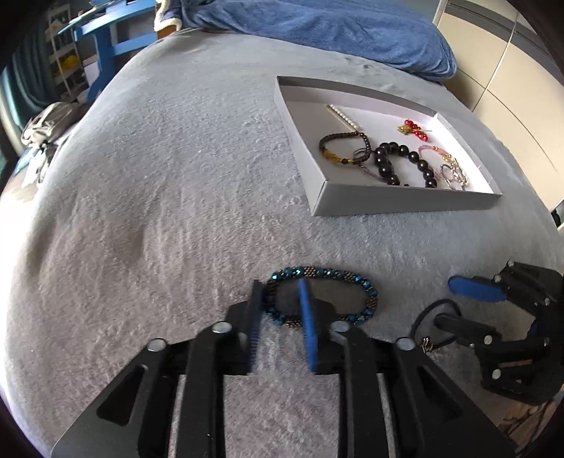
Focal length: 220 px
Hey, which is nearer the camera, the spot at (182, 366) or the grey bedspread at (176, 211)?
The spot at (182, 366)
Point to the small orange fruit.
Small orange fruit not found
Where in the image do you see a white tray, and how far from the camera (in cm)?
(405, 204), 15.5 centimeters
